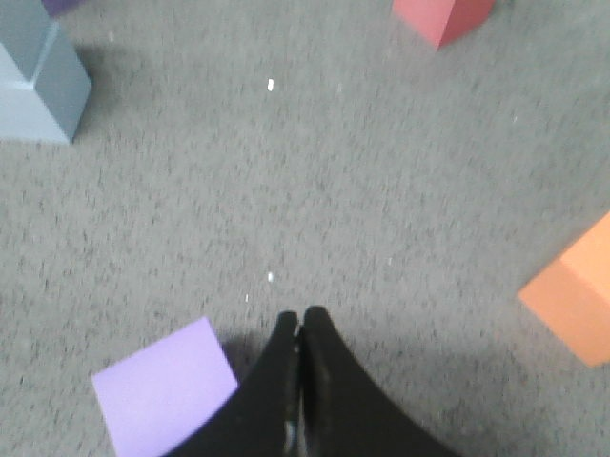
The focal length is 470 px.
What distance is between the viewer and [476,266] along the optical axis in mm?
328

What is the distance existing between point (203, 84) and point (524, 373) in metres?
0.323

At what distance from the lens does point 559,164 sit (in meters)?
0.369

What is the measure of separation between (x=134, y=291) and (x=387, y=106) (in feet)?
0.802

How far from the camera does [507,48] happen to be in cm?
42.6

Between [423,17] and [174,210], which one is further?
[423,17]

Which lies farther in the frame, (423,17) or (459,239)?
(423,17)

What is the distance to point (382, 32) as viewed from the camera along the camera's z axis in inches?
16.95

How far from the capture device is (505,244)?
0.336m

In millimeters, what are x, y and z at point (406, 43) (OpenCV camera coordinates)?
(94, -157, 425)

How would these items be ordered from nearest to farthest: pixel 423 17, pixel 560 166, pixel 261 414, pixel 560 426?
pixel 261 414 → pixel 560 426 → pixel 560 166 → pixel 423 17

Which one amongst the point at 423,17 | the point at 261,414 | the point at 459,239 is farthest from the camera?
the point at 423,17

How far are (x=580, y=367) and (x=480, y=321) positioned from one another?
0.212ft

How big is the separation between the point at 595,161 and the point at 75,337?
0.399m

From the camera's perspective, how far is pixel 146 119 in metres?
0.380

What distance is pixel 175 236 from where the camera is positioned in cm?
33.3

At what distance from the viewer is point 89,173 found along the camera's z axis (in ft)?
1.165

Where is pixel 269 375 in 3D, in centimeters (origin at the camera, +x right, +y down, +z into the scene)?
(-0.6, 2.8, 8.4)

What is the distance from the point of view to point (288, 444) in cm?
6.6

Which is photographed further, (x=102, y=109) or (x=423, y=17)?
(x=423, y=17)

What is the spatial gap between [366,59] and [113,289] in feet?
0.920

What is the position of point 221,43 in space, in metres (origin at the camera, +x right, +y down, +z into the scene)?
(-0.072, -0.156, 0.421)

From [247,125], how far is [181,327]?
168mm
